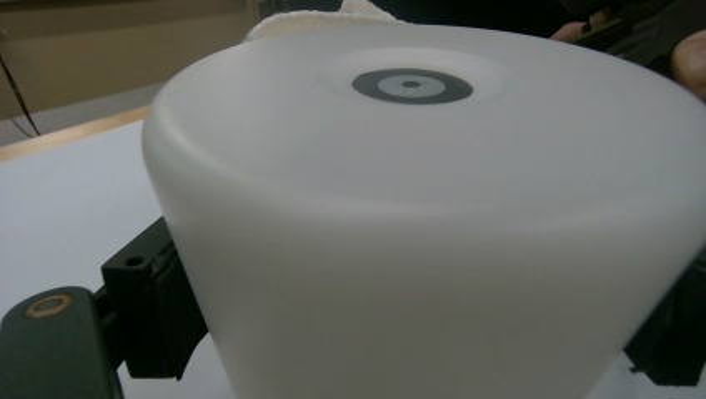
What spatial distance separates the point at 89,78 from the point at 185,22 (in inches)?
16.81

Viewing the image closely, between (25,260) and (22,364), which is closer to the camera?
(22,364)

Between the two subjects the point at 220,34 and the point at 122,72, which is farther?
the point at 220,34

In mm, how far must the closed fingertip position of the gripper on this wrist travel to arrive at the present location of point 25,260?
247

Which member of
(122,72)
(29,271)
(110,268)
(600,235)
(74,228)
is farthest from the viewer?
(122,72)

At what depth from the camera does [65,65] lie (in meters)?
1.24

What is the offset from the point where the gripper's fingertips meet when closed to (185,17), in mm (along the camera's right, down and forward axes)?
(-688, -743, 1342)

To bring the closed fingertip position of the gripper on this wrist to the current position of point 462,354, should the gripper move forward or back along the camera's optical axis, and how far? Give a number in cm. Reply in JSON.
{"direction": "back", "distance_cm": 6.0}

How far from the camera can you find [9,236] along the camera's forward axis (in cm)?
24.3

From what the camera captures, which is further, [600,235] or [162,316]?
[162,316]

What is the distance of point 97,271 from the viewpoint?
0.22 m

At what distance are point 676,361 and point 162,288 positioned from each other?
10.2cm

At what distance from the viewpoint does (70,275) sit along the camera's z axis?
0.710 feet

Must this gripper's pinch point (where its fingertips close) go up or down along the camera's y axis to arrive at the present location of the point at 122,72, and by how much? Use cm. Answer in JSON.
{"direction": "up", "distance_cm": 48.6}

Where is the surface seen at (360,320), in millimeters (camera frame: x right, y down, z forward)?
(1, 17, 50)

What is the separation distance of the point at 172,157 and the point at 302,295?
0.03 m

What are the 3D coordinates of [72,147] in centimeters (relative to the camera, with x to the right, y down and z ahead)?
(-27.2, -5.1, 34.7)

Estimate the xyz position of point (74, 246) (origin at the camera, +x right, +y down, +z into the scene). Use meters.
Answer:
(-0.184, 0.031, 0.236)

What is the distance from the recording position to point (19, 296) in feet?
0.67

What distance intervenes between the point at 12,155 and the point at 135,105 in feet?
4.08

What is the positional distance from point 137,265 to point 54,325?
1.6cm

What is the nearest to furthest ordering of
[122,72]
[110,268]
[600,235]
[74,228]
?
1. [600,235]
2. [110,268]
3. [74,228]
4. [122,72]

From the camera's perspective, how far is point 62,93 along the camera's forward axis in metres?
1.27

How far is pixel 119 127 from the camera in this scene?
1.253ft

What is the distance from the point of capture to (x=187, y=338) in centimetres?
7.8

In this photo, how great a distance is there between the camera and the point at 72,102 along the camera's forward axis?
1298 mm
